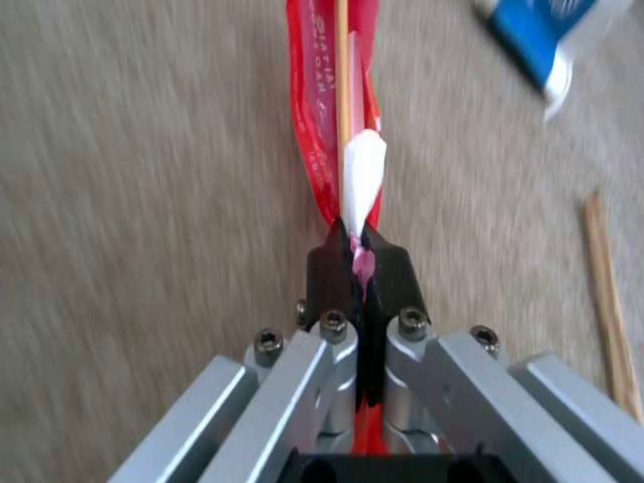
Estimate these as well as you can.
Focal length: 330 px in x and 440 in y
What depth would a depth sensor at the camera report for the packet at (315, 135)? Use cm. 14.6
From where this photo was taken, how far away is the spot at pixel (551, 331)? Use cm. 19.6
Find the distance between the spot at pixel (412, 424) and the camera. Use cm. 9.4
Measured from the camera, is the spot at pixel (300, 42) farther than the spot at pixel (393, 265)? Yes.
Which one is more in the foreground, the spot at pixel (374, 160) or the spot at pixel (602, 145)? spot at pixel (374, 160)
